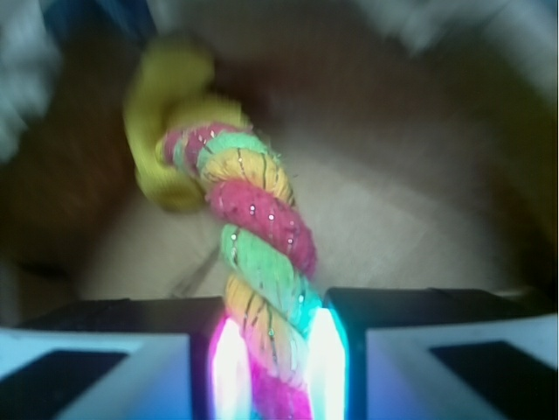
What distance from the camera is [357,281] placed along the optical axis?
13.1cm

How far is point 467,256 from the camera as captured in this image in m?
0.12

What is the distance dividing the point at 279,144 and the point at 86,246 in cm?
12.9

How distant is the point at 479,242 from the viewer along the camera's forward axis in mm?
121

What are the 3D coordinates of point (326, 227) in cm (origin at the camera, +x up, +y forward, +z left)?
(-0.7, 14.0, -2.9)

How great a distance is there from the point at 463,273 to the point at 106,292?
184 millimetres

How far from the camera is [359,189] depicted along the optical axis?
0.14m

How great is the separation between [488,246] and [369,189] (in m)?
0.06

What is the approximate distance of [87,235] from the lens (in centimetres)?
16.8

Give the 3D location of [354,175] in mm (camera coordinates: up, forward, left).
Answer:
(19, 141, -43)

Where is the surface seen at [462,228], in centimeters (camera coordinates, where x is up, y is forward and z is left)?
(-0.6, 12.4, -8.7)

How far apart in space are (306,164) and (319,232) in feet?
0.12

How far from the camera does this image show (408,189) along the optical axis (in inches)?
5.23

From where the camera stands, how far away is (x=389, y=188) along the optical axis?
0.14 m

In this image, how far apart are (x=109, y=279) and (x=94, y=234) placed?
0.03 metres

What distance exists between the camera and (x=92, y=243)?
169 millimetres

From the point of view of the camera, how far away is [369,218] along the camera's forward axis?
136mm
